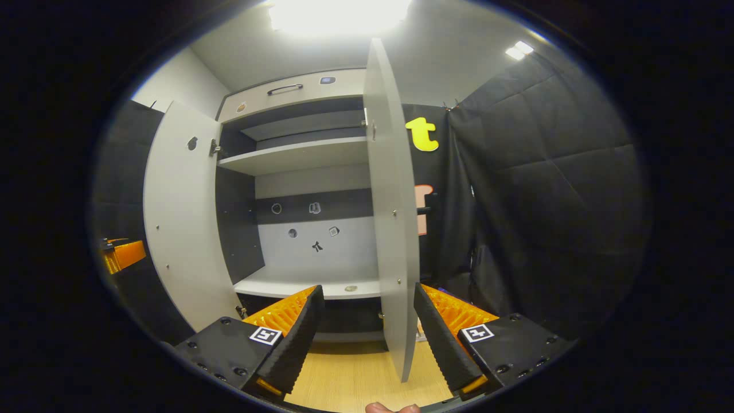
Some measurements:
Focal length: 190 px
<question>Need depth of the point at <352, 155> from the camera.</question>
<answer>Approximately 51.2cm.</answer>
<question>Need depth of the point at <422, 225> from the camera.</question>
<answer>Approximately 100.0cm.</answer>
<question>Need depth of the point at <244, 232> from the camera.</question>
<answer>Approximately 52.2cm.</answer>
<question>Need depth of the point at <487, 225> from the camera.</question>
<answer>Approximately 85.3cm.</answer>
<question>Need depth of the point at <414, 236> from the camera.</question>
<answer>Approximately 17.2cm.</answer>
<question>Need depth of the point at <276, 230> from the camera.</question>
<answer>Approximately 61.2cm.</answer>
